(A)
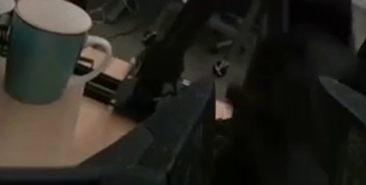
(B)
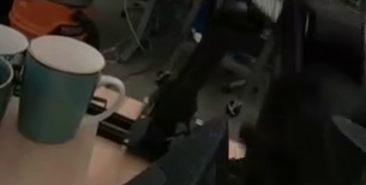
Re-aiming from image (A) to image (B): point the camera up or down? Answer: up
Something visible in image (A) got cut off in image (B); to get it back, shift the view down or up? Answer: down
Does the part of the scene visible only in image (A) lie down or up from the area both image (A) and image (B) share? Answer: down
